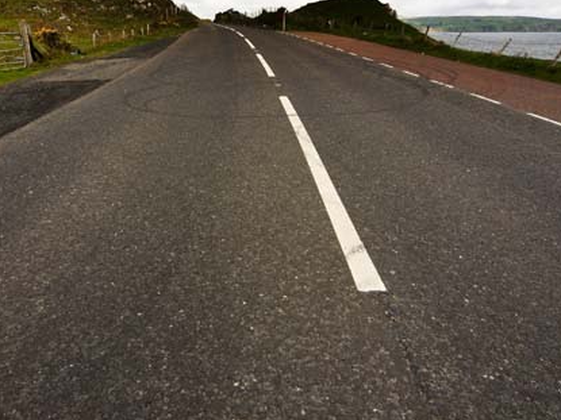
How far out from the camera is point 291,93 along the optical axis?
30.5 feet

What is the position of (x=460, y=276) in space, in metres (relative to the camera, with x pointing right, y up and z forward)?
(1.16, -0.45, 3.00)

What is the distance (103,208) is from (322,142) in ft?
10.2

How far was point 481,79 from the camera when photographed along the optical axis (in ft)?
47.5

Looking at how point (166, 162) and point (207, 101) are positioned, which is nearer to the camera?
point (166, 162)

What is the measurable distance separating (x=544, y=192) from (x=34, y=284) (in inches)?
187

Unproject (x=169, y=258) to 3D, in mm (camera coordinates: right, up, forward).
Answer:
(-807, -348, 2964)

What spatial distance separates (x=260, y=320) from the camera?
242 centimetres

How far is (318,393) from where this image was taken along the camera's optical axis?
199cm

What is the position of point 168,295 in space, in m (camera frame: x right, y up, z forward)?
(-0.71, -0.53, 2.58)

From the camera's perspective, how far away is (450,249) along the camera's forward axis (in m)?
3.35

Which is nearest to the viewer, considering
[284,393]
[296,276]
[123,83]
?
[284,393]

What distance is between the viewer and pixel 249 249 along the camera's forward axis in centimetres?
315

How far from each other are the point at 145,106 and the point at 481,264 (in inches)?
251

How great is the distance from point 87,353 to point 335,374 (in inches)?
49.3

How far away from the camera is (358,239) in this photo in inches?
132

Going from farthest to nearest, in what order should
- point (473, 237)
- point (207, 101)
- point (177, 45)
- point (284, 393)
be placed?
point (177, 45) → point (207, 101) → point (473, 237) → point (284, 393)

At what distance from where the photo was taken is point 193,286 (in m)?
2.67

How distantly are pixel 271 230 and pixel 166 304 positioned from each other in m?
1.19

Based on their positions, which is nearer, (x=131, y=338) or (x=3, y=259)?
(x=131, y=338)

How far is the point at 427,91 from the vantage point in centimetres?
1064

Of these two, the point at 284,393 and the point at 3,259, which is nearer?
the point at 284,393

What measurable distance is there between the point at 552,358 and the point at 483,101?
27.9 feet
